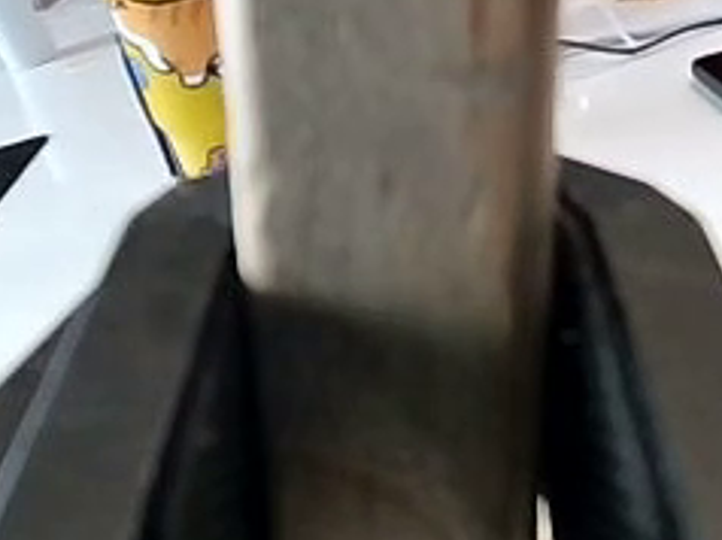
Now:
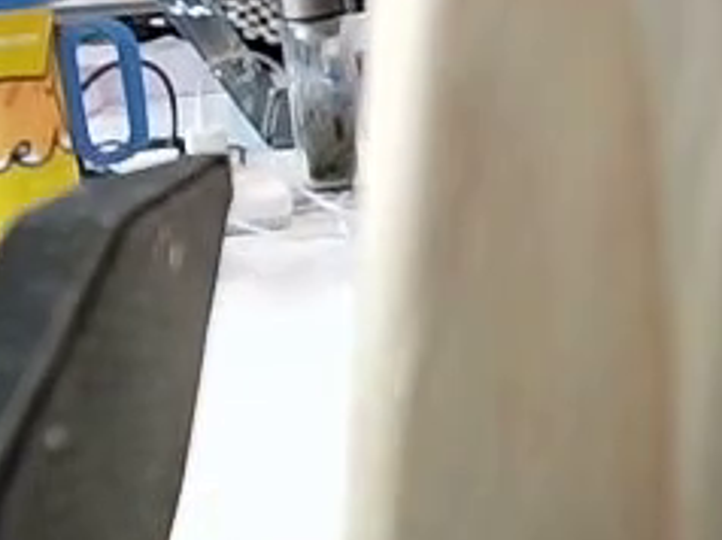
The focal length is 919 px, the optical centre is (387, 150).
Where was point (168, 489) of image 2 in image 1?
on the gripper
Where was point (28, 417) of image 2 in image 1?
on the gripper
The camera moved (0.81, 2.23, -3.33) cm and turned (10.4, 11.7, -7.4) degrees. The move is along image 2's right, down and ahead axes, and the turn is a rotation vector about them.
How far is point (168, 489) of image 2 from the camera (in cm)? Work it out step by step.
In image 1: it moves with the camera, so can't triangulate
Depth by eye ≈ 8.2 cm
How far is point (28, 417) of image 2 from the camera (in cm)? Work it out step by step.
In image 1: it moves with the camera, so can't triangulate
Depth by eye ≈ 5.9 cm
